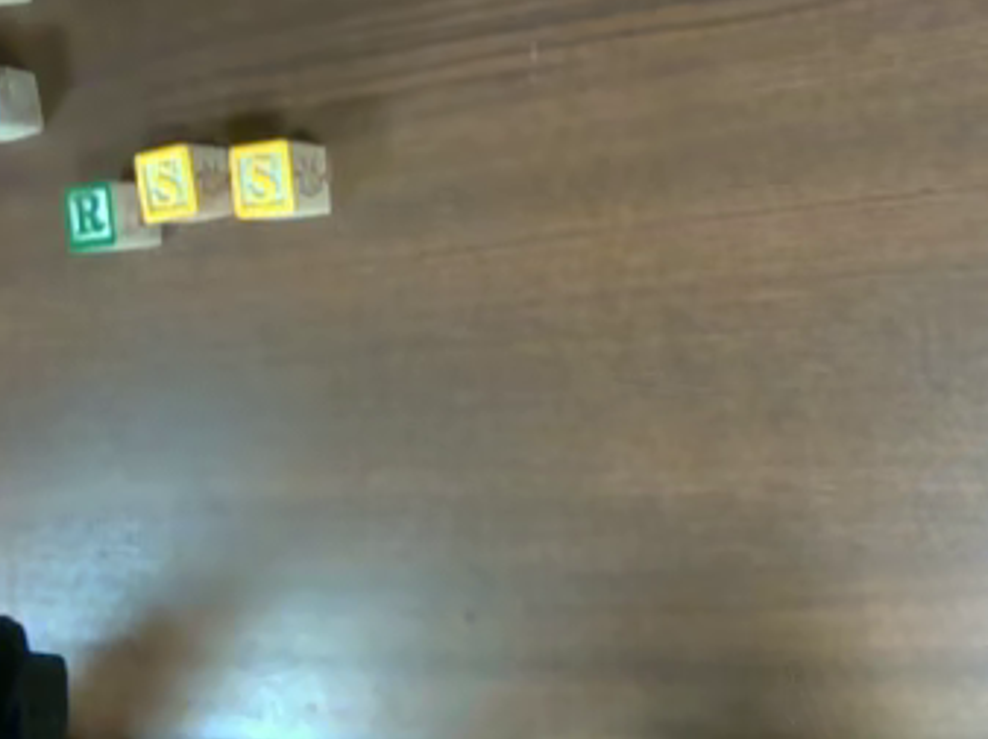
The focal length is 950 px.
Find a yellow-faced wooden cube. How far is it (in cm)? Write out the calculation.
Position in the image: (277, 168)
Edges: (233, 180), (329, 180)
Span in pixels = 329 - 233 = 96 px
Real span ≈ 4.2 cm
Depth = focal length · real span / span in pixels = 950 · 4.2 / 96 = 41.6 cm
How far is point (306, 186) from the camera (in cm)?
41.3
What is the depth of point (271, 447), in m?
0.457
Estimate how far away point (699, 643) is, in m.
0.389
